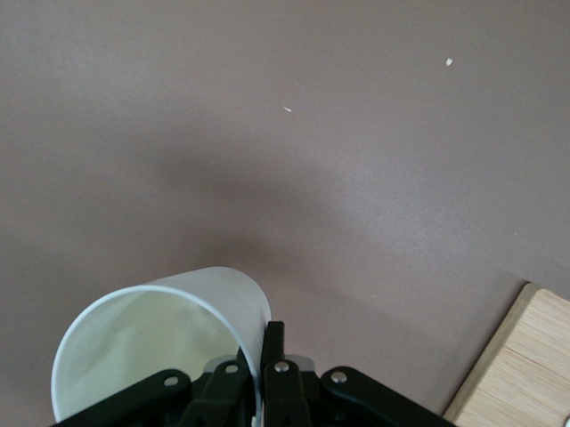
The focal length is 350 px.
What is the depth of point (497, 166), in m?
0.261
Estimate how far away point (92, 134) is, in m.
0.281
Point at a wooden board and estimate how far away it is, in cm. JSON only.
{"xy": [517, 386], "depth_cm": 25.7}
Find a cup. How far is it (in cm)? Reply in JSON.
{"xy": [189, 319], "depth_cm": 20.6}
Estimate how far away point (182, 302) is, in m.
0.207
